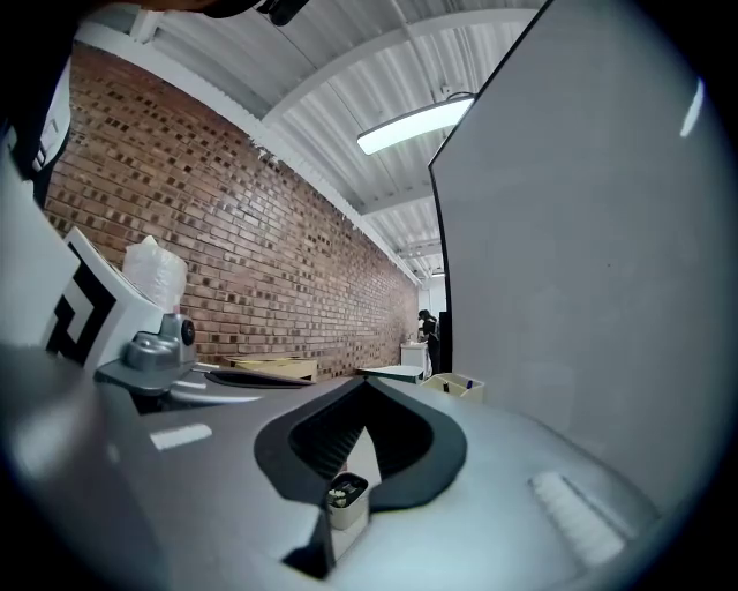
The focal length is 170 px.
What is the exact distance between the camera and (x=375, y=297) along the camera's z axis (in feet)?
8.72

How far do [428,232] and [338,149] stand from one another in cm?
232.9

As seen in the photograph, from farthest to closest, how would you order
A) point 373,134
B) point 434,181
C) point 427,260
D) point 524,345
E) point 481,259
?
point 427,260 → point 373,134 → point 434,181 → point 481,259 → point 524,345

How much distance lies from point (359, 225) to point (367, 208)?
380mm

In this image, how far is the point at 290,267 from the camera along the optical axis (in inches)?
52.61

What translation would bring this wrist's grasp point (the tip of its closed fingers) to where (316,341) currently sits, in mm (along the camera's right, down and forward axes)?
(-471, 393, 1422)

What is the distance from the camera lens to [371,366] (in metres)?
2.40

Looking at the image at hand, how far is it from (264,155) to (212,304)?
123.2 centimetres

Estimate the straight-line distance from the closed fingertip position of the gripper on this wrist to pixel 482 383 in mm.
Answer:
346

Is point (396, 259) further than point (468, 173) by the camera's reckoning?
Yes

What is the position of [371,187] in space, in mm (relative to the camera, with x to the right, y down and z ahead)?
(44, -1466, 2221)

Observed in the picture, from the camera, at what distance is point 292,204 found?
4.500 feet

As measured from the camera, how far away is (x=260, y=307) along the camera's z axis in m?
1.08

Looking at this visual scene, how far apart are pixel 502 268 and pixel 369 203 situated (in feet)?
8.47

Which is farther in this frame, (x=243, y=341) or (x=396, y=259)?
(x=396, y=259)

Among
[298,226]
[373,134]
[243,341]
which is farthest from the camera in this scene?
[298,226]

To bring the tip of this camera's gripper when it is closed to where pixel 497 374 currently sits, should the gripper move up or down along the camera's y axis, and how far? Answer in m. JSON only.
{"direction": "down", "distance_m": 0.114}

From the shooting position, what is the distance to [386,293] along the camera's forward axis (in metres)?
3.08

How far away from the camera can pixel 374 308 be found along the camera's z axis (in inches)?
102.59

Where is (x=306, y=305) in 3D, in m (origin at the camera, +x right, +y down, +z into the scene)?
(-0.544, 0.112, 1.461)

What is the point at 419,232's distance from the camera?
3.32 metres

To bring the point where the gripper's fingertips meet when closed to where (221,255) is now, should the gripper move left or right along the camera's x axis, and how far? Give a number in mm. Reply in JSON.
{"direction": "left", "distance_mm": 885}

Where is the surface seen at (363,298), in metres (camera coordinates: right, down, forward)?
(-0.067, 0.081, 2.358)

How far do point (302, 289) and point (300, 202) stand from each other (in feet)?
2.66

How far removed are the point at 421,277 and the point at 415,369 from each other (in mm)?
3096

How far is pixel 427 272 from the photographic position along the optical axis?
15.033 feet

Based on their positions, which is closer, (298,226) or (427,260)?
(298,226)
